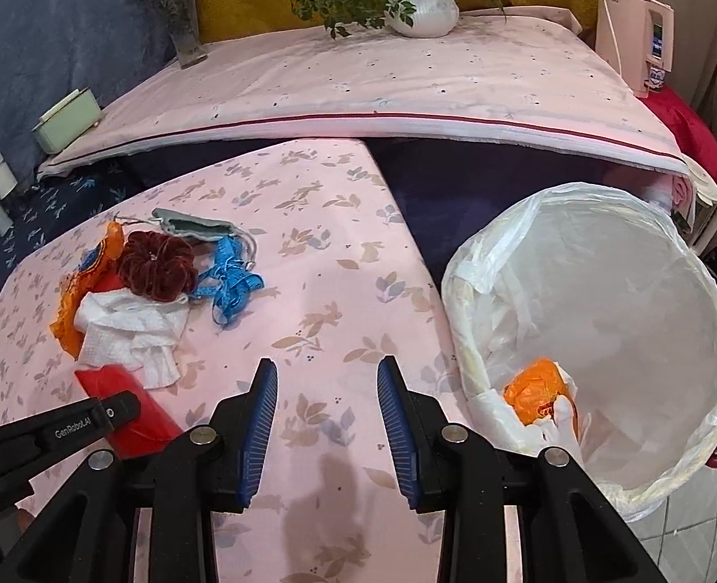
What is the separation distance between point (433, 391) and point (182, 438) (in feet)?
0.503

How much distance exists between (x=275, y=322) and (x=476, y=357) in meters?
0.141

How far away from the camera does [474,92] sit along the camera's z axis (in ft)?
1.214

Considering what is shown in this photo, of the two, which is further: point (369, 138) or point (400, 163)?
point (400, 163)

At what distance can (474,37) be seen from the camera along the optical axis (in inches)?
22.20

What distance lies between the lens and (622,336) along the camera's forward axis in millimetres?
301

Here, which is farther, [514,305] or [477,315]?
[514,305]

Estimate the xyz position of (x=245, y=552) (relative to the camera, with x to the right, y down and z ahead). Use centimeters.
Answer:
(-6.0, 15.1, 15.1)

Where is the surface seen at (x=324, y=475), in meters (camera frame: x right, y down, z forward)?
(-0.017, 0.104, 0.177)

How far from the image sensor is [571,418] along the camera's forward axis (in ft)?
1.027

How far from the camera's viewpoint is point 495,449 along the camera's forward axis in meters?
0.074

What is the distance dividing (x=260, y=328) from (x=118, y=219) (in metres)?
0.311

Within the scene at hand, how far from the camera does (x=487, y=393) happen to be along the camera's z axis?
17.4cm

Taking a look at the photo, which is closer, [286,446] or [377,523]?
[377,523]

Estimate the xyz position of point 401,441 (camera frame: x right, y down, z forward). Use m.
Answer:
(0.012, 0.040, 0.086)

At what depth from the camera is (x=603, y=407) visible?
31.6 centimetres

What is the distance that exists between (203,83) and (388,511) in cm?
82.4

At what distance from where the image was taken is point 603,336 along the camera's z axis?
1.068ft

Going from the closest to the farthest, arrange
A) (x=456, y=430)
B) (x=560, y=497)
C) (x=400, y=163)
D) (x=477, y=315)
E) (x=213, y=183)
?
1. (x=560, y=497)
2. (x=456, y=430)
3. (x=477, y=315)
4. (x=213, y=183)
5. (x=400, y=163)

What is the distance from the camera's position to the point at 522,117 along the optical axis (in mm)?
324

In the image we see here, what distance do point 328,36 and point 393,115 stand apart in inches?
21.61

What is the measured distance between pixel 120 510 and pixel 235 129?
0.481m

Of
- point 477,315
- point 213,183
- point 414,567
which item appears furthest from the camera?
point 213,183
